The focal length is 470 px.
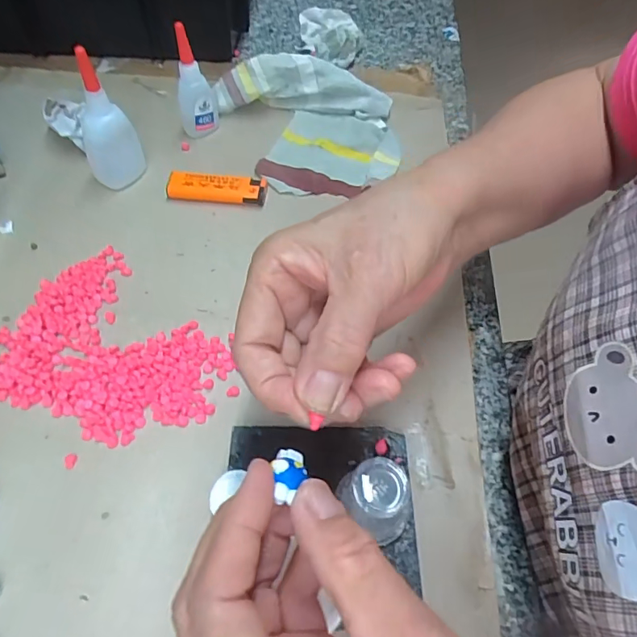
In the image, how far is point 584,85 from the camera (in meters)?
0.311

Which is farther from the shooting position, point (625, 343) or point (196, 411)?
point (196, 411)

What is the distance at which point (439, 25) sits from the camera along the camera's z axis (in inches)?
23.71

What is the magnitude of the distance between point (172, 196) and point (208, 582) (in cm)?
33.0

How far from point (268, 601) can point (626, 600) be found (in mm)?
125

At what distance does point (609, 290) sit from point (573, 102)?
0.159 metres

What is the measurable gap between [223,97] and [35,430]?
33.7 cm

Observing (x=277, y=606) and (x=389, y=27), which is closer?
(x=277, y=606)

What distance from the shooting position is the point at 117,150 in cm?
38.6

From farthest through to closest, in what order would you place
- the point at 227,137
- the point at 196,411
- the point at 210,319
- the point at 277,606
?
1. the point at 227,137
2. the point at 210,319
3. the point at 196,411
4. the point at 277,606

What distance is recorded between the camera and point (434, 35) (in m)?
0.588

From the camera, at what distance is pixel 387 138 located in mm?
428

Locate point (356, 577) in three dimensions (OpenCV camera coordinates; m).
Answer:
(0.011, 0.074, 0.134)

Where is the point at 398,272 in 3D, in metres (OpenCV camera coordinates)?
(0.031, -0.018, 0.179)

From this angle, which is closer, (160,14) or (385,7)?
(160,14)

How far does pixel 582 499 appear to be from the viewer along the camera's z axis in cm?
19.0

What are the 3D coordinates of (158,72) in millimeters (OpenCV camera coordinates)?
(-175, -270, 514)

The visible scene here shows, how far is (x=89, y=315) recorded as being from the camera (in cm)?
32.8

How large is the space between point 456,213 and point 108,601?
250 mm

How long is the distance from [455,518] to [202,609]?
17.4 cm

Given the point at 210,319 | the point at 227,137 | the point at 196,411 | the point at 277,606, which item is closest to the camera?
the point at 277,606

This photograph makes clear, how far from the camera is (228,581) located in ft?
0.429

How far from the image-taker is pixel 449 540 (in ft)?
0.817
